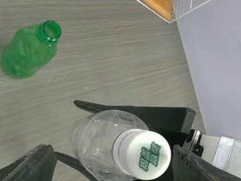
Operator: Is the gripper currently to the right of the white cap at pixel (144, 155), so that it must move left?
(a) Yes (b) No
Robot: (b)
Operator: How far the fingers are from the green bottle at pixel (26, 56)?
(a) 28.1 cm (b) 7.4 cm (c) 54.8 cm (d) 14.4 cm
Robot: (a)
